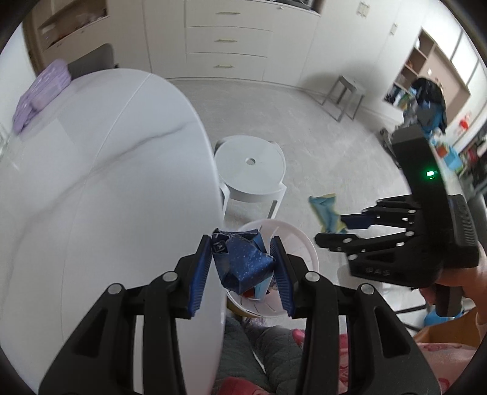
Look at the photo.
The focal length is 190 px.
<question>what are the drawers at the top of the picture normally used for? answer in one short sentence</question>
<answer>they're used for storing things.</answer>
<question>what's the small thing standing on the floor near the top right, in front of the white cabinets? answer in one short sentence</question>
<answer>it's a small grey stool.</answer>
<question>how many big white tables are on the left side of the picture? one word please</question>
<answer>one</answer>
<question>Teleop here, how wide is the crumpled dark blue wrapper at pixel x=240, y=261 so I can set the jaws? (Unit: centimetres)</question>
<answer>3.4 cm</answer>
